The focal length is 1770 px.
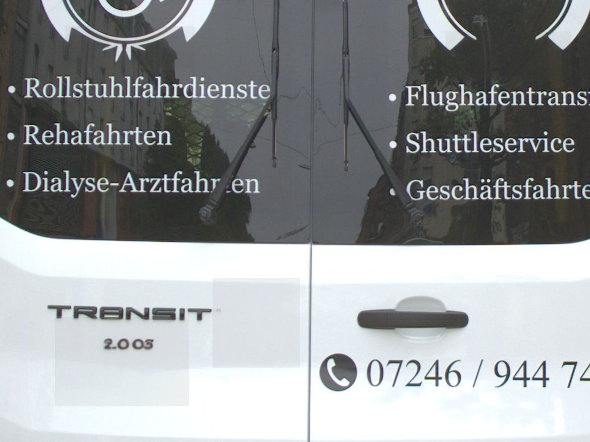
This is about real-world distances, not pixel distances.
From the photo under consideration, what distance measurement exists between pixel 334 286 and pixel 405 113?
0.40 meters

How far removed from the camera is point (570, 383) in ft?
12.5

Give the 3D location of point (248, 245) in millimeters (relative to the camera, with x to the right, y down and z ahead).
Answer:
(-101, 53, 3841)

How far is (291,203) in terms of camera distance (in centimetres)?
378

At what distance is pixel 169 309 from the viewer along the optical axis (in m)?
3.78

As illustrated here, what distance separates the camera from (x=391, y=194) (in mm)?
3710

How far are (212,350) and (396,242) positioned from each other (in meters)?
0.45

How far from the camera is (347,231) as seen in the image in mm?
3795

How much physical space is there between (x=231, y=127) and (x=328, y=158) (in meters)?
0.24

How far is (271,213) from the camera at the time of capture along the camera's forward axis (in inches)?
149

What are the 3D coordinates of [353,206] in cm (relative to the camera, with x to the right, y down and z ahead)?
(12, -3, 375)

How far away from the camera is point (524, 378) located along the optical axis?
3.74 meters

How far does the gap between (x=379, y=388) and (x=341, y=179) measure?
452 millimetres

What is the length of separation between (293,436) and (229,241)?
1.44 feet

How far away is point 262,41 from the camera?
3.87m

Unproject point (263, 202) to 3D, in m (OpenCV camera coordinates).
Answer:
(-0.07, -0.04, 3.77)

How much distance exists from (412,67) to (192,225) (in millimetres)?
581

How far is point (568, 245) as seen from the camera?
3851mm
